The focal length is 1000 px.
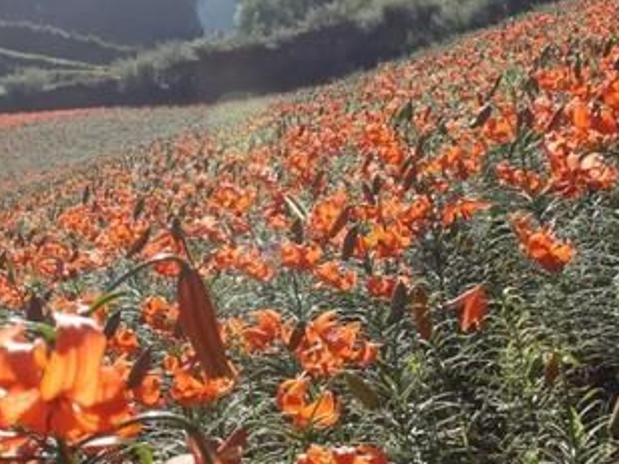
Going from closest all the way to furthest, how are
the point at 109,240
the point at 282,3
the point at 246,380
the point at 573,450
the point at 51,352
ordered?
1. the point at 51,352
2. the point at 573,450
3. the point at 246,380
4. the point at 109,240
5. the point at 282,3

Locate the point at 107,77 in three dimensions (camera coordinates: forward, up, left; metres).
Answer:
(31.84, 4.98, 6.51)

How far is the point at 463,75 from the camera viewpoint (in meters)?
8.59

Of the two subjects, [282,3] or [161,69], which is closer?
[161,69]

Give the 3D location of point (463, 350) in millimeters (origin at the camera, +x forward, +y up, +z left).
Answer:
(3319, -386, -502)

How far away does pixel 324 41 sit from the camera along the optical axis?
28192mm

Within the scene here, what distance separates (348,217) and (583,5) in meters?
8.93

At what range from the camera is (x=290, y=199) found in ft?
8.42

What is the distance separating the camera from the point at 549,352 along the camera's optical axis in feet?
8.25

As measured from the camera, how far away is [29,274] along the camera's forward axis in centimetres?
579

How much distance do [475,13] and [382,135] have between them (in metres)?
18.8

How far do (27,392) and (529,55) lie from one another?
7.59 meters

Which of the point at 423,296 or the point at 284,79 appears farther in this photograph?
the point at 284,79

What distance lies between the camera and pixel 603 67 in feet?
17.8

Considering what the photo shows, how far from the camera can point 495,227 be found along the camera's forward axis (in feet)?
14.9

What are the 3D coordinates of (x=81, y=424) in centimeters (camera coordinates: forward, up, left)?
(107, -20, 24)

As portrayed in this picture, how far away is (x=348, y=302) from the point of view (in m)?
4.25

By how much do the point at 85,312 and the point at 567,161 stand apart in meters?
2.39

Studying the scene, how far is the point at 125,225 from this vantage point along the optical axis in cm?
491

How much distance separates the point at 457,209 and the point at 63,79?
32512 millimetres

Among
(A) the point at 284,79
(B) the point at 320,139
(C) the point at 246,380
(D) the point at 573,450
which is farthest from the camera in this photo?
(A) the point at 284,79

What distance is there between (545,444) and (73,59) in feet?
217
